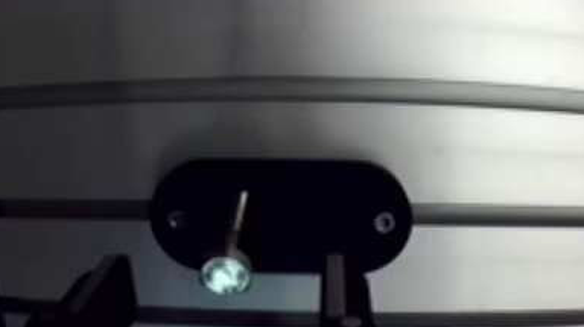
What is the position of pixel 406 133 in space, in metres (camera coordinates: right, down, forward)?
(0.045, -0.012, 0.226)

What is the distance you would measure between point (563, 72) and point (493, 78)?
0.100ft

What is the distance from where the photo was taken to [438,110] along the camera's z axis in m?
0.224

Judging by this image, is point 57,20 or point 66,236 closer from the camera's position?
point 57,20

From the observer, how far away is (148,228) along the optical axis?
24.4 centimetres

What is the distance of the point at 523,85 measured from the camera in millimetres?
222

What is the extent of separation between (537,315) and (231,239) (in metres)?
0.148

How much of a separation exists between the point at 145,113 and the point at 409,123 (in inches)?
4.15

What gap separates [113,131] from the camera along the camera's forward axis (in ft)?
0.766

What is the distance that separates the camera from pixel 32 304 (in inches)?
10.19

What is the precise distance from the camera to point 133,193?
0.784 ft

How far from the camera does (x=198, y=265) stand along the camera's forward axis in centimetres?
23.0

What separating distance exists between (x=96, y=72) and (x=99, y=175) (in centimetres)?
4.4

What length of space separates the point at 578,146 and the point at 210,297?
17.0 cm

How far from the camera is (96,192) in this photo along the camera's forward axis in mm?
240

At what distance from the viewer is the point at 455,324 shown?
250 mm

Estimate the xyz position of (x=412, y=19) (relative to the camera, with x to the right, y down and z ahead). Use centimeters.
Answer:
(4.5, -5.6, 21.5)

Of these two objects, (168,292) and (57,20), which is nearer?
(57,20)

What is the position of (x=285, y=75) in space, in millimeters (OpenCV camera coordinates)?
(-3, -34, 223)

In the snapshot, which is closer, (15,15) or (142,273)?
(15,15)

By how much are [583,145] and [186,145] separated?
0.164m
